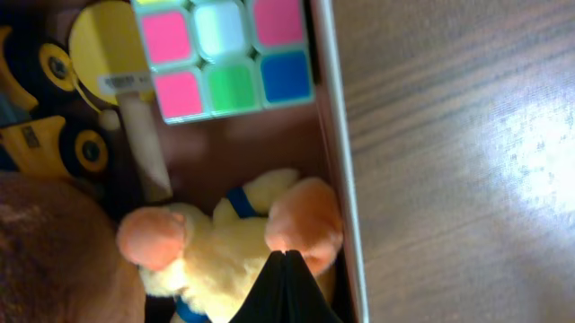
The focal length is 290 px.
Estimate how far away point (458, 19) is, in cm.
14.3
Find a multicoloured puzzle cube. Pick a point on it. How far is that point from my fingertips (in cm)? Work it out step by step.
Where the fingertips would meet: at (285, 265), depth ≈ 9.5 cm
Multicoloured puzzle cube: at (226, 46), depth ≈ 9.8 cm
Ahead = object depth − fingertip depth = 9.8 − 9.5 = 0.3 cm
Right of the fingertips ≈ -2.0 cm
Down from the fingertips ≈ -7.3 cm
Straight-line distance = √(ahead² + right² + down²) = √(0.3² + (-2.0)² + (-7.3)²) = 7.6 cm
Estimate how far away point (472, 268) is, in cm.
18.2
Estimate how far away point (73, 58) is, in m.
0.148
